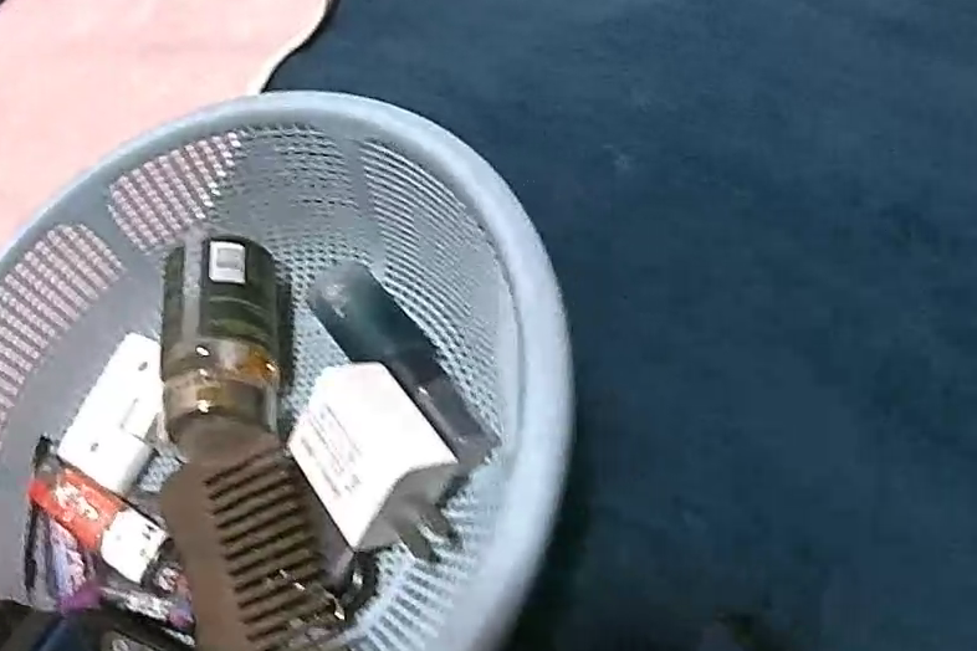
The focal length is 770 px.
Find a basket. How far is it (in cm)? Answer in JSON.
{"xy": [321, 178], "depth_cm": 27.0}
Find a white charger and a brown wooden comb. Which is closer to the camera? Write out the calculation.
White charger: at (377, 464), depth ≈ 22.5 cm
Brown wooden comb: at (239, 508), depth ≈ 24.9 cm
Comparison: 22.5 < 24.9
Closer: white charger
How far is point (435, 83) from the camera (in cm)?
33.6
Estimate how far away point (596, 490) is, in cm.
23.1
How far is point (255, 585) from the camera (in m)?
0.238
